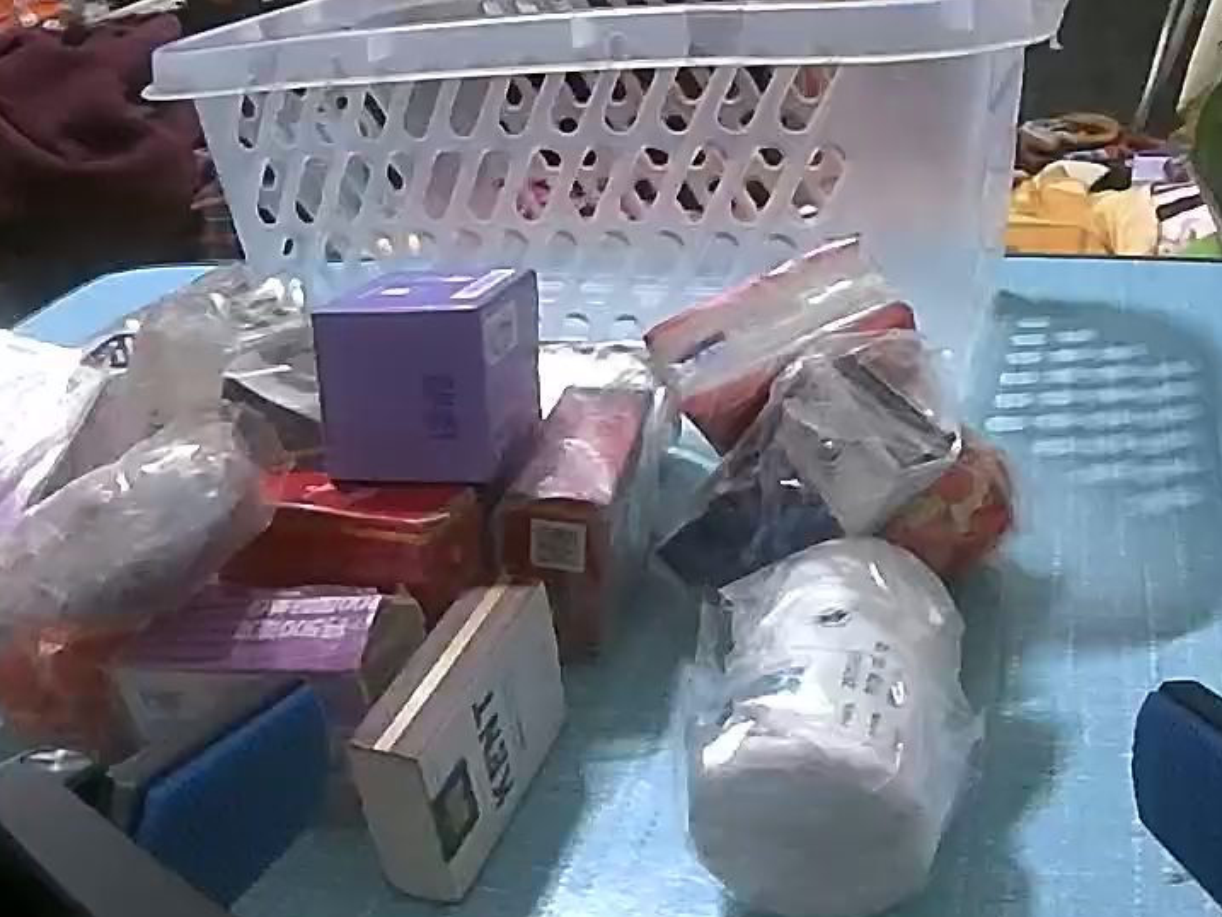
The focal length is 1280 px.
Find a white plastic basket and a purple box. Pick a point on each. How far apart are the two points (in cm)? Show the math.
White plastic basket: pixel (641, 130), depth ≈ 33.7 cm
Purple box: pixel (432, 362), depth ≈ 26.0 cm
Difference across the image ≈ 7.4 cm
Depth difference = 33.7 − 26.0 = 7.7 cm
Total distance = √(difference across the image² + depth difference²) = √(7.4² + 7.7²) = 10.7 cm
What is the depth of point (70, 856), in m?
0.072
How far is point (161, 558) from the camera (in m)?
0.228
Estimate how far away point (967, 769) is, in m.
0.242
